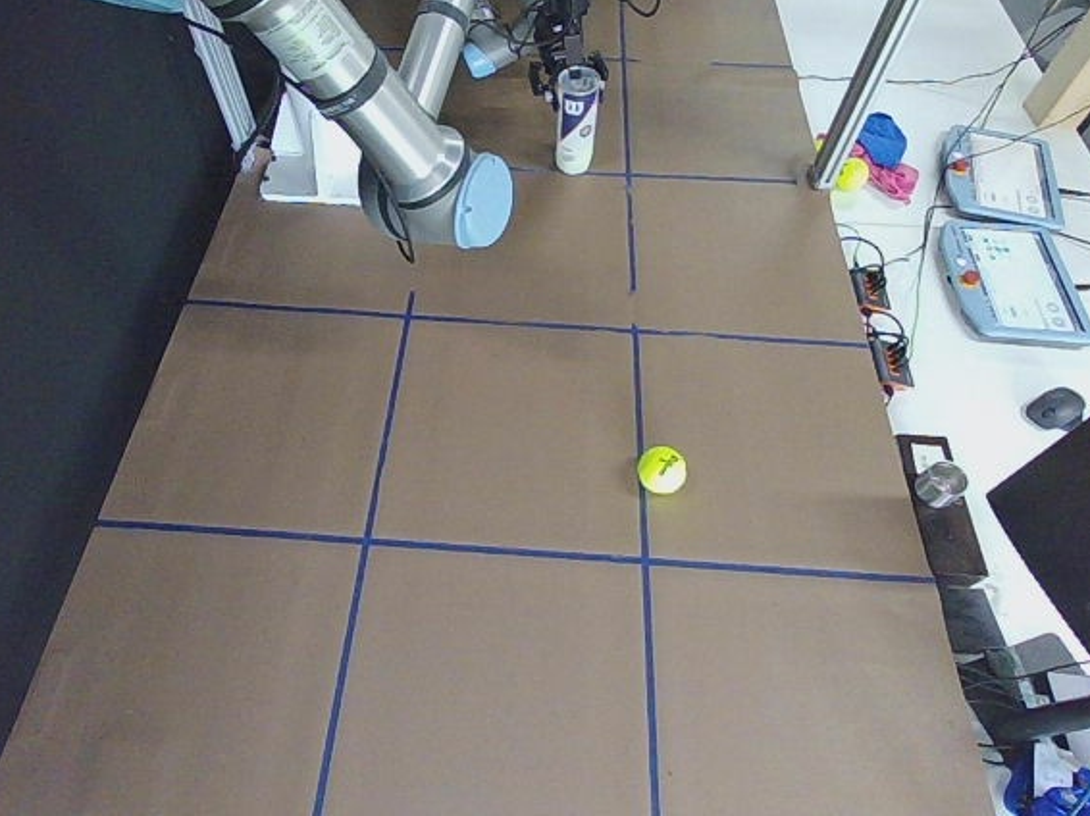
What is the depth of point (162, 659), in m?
0.93
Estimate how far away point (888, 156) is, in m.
1.62
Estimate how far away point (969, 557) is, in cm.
104.7
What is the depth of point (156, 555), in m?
1.01
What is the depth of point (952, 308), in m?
1.39
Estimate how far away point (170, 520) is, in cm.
103.9
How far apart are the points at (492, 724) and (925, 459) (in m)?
0.78
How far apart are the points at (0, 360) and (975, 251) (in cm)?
171.5
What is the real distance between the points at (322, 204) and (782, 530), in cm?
100.7
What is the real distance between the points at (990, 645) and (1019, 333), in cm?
60.7
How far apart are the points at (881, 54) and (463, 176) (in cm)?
81.8
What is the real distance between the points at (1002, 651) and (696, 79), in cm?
125.6
